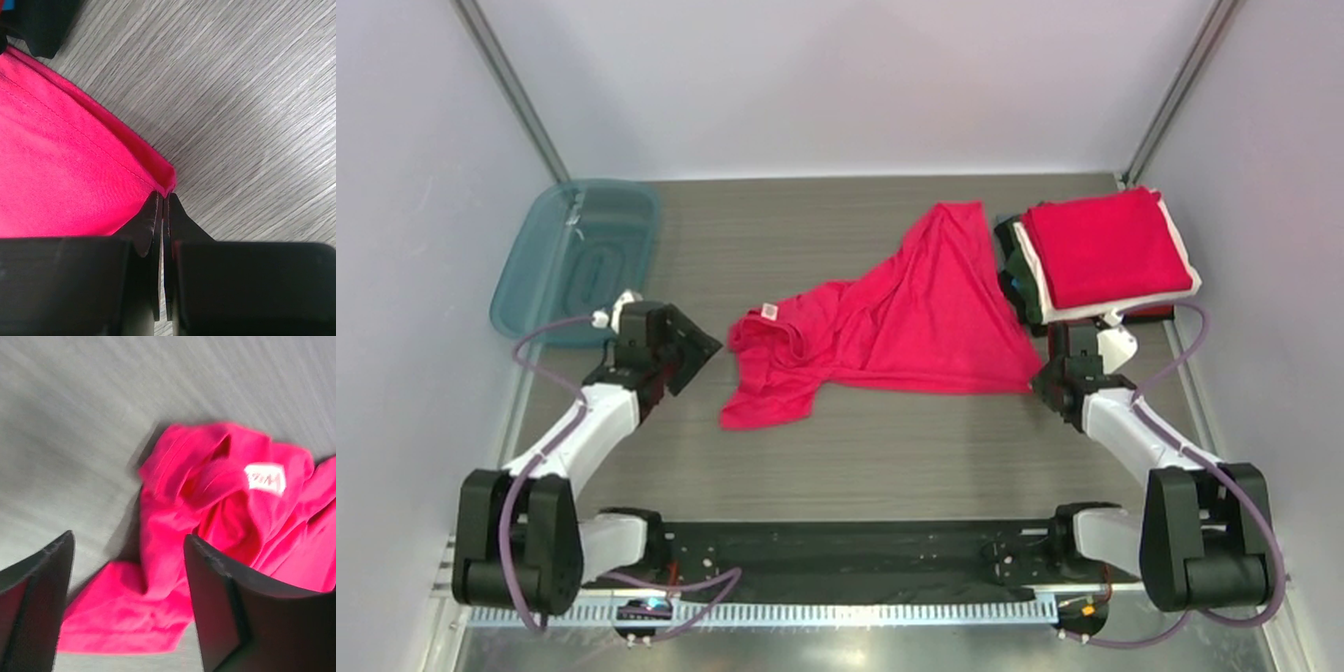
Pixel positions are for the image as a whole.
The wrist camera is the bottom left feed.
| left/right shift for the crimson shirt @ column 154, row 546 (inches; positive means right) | 0.7 |
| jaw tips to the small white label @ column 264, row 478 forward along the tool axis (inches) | 3.0 |
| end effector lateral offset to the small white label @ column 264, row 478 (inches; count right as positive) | 4.2 |
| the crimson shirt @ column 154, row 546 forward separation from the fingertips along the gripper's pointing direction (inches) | 1.2 |
